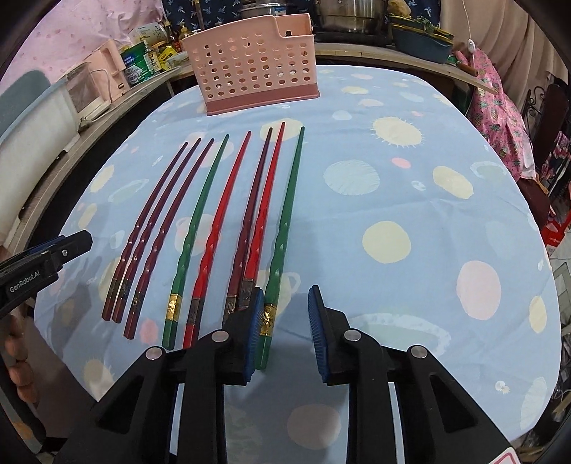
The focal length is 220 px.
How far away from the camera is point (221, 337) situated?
0.076 metres

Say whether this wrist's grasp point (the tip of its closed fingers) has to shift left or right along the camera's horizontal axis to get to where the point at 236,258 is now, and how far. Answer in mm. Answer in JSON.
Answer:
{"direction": "left", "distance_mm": 37}

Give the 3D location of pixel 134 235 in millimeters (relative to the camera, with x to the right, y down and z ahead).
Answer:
(-153, -4, 184)

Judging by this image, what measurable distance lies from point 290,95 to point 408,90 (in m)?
0.231

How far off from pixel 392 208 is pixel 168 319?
0.185 m

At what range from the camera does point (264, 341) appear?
0.119m

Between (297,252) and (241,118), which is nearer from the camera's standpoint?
(297,252)

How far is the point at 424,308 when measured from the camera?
0.115 metres

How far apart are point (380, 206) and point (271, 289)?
0.343 feet

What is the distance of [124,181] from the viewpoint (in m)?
0.246

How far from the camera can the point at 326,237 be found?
154mm

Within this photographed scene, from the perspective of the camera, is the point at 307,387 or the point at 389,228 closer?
the point at 307,387

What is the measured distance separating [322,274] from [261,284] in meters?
0.040

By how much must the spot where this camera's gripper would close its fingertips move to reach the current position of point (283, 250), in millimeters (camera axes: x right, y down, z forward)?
(-4, -29, 22)

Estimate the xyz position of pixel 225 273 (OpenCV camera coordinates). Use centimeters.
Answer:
(-4.3, 2.4, 14.9)

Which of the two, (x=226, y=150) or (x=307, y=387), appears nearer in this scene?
(x=307, y=387)

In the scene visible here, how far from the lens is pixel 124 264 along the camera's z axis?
16.7 cm

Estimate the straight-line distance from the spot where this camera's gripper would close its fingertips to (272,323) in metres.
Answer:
0.017

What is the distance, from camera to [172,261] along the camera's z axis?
16.1cm

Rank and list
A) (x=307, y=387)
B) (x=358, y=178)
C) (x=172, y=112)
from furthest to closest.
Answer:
(x=172, y=112) → (x=358, y=178) → (x=307, y=387)

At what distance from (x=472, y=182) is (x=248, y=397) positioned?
26.7cm

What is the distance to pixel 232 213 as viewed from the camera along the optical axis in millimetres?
178

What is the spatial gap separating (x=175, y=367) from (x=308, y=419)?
0.261 ft

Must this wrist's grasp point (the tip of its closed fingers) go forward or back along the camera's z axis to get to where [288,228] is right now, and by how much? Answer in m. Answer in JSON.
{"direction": "forward", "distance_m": 0.032}

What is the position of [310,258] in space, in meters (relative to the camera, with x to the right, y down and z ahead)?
(0.016, 0.013, 0.146)

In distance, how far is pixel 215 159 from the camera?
22.2cm

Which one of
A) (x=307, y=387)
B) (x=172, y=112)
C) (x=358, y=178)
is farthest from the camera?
(x=172, y=112)
